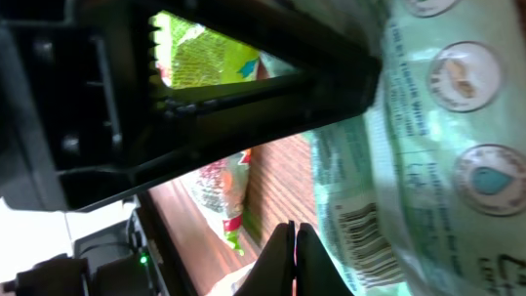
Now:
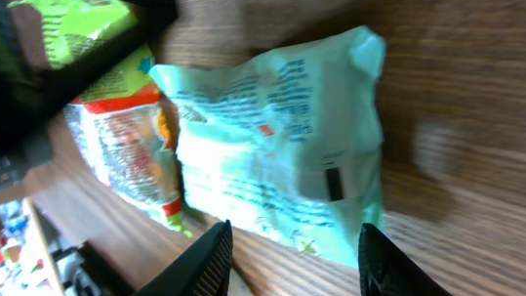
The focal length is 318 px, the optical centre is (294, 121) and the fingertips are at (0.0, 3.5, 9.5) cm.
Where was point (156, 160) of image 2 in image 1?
[229, 173]
